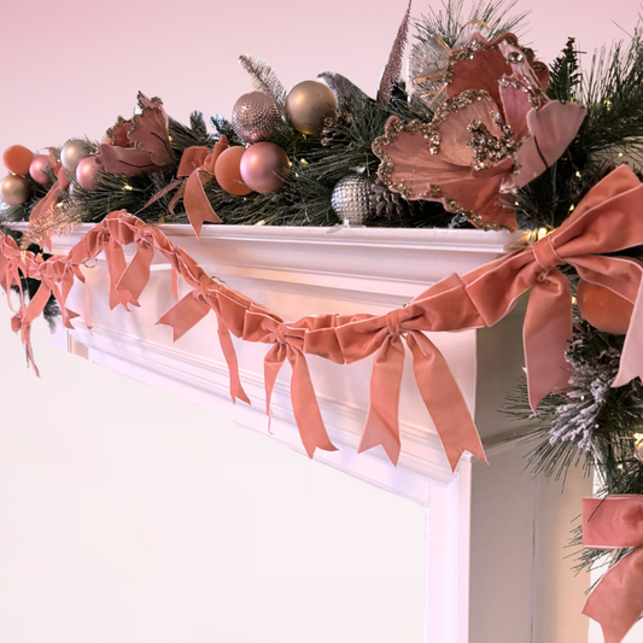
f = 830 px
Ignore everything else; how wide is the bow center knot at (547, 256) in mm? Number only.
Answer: 30
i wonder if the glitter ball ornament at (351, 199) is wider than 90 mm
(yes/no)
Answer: No.
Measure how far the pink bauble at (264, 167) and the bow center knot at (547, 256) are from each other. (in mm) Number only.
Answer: 494
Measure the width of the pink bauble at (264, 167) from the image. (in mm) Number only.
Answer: 78
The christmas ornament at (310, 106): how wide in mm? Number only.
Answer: 80
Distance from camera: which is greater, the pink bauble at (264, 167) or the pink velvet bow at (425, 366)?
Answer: pink bauble
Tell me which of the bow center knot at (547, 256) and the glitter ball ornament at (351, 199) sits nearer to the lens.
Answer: bow center knot
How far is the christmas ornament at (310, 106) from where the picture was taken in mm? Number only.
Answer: 1248
